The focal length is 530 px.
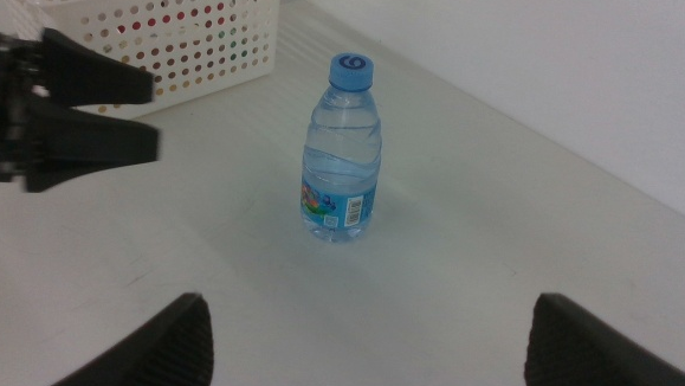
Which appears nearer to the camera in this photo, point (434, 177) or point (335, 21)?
point (434, 177)

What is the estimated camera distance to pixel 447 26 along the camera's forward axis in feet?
2.268

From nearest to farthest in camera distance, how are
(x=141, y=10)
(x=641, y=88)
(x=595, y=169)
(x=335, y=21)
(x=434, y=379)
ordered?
(x=434, y=379)
(x=141, y=10)
(x=641, y=88)
(x=595, y=169)
(x=335, y=21)

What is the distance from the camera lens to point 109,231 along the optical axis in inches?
18.10

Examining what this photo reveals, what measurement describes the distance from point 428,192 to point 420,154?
0.062 m

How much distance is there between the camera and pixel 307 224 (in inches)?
18.45

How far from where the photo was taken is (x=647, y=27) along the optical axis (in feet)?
1.682

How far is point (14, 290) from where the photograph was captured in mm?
407

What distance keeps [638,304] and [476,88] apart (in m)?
0.339

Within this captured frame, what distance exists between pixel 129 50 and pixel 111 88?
17.4 centimetres

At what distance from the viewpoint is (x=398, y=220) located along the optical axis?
0.510 metres

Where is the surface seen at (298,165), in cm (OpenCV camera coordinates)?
(-4.5, -2.9, 55.3)

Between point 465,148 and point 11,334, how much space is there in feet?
1.534

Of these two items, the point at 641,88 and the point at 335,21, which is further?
the point at 335,21

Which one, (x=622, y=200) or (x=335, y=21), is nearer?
(x=622, y=200)

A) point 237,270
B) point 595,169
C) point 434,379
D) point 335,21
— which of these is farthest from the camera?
point 335,21

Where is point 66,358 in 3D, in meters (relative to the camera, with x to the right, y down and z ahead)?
(-0.189, 0.113, 0.371)

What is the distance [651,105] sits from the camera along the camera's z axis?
54.3cm

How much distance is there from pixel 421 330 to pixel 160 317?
0.345 metres

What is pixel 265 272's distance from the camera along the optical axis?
446 millimetres

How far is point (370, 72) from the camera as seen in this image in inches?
14.71

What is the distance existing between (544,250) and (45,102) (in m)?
0.423

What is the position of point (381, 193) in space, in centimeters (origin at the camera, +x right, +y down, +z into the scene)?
(3.9, 0.1, 53.6)
